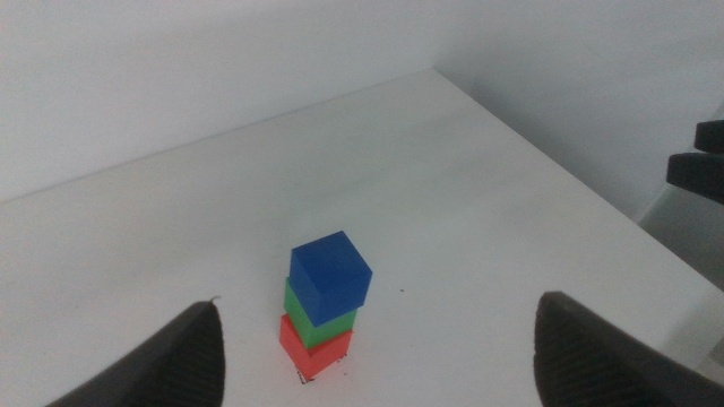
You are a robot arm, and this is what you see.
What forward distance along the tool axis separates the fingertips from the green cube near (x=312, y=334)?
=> about 26.6 centimetres
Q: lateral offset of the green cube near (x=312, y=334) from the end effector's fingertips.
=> left 4.6 centimetres
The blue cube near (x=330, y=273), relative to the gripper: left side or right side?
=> left
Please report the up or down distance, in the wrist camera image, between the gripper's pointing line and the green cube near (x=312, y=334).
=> down 19.5 centimetres
